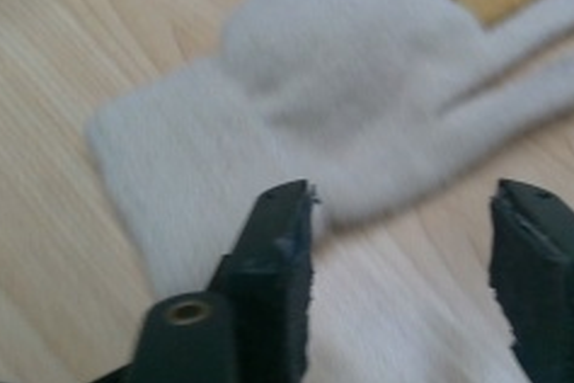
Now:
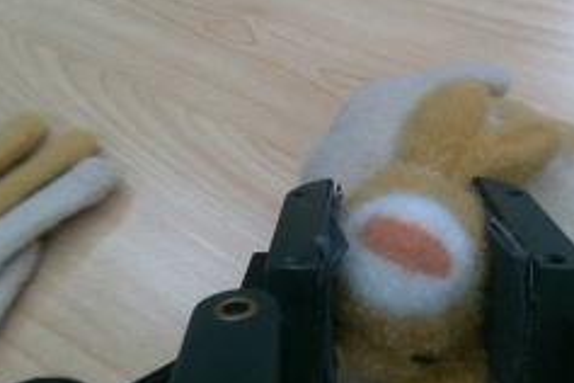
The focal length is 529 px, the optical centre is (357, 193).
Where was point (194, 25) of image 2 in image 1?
[547, 139]
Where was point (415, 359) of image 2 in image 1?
moved
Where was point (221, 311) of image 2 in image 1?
on the gripper
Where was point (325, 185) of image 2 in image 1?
on the gripper
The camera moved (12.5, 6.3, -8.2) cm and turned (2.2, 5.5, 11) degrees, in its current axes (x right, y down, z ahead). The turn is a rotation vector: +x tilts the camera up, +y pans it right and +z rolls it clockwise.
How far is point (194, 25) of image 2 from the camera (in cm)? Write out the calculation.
Same point in image 1: (547, 139)
Lens distortion: small
Corrected for the turn = (547, 139) rotated by (-2.2, -5.5, -11) degrees = (480, 131)
Disparity in x = 480 - 194 = 286 px
Pixels from centre = 480 - 357 = 123 px
Depth = (focal length * move right - pixels from centre * move ahead) / disparity = (529 * 12.5 - 123 * (-8.2)) / 286 = (6612.5 - (-1008.6)) / 286 = 7621.1 / 286 = 26.6 cm
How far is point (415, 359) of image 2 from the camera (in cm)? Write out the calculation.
Same point in image 1: it moved, so can't triangulate
Estimated depth: about 9.1 cm
